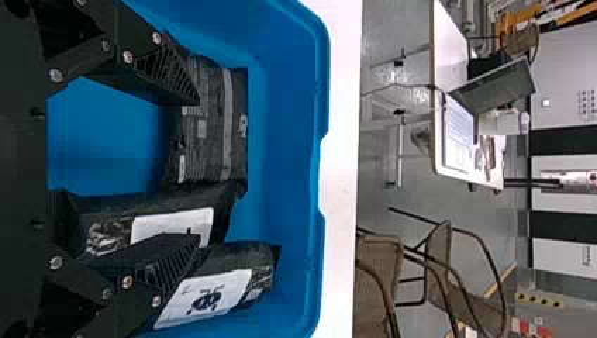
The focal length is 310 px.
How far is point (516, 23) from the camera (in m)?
5.247
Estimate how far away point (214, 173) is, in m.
0.261
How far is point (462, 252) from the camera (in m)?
4.027
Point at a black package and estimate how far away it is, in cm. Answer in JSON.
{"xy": [210, 131], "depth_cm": 25.9}
